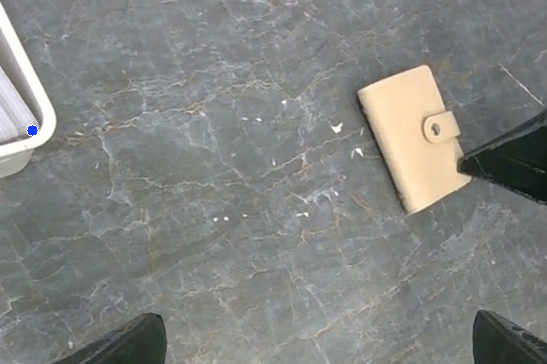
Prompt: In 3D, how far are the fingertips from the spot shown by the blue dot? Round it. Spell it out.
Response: Nineteen centimetres

